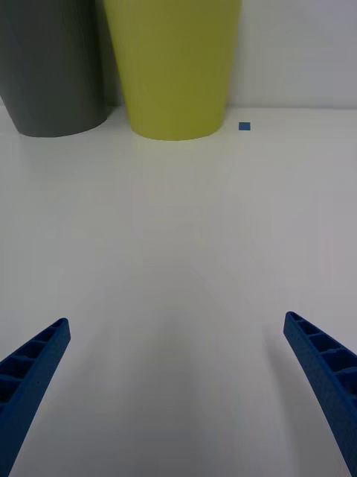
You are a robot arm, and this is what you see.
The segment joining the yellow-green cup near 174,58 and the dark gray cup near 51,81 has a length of 18.3 centimetres.
